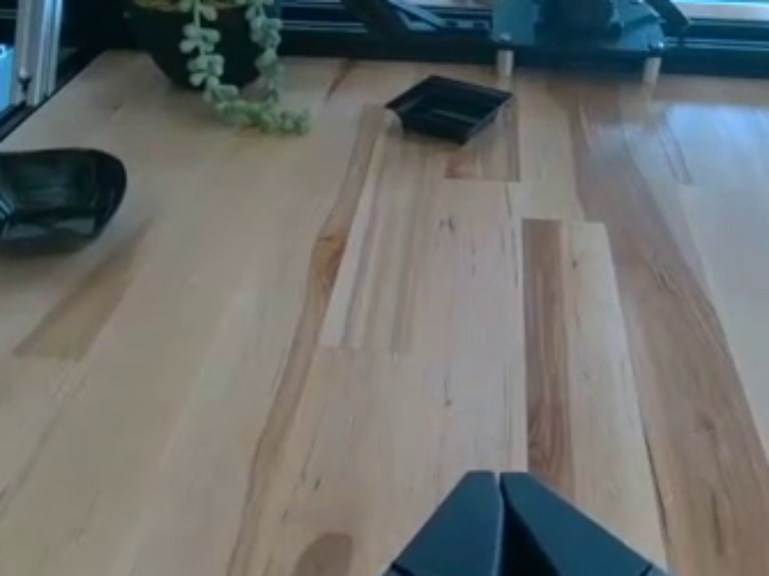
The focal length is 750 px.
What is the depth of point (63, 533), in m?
0.242
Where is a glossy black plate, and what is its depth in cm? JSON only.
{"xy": [31, 201], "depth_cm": 37.9}
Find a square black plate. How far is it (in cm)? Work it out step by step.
Pixel: (445, 109)
Endpoints: (399, 97), (490, 120)
Size in the image = sqrt((490 - 399)**2 + (120 - 97)**2) = 94 px
Physical size ~ 6.2 cm
Distance from the camera = focal length * physical size / size in the image = 750 * 6.2 / 94 = 49.5 cm
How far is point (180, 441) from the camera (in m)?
0.273
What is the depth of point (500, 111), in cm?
49.5
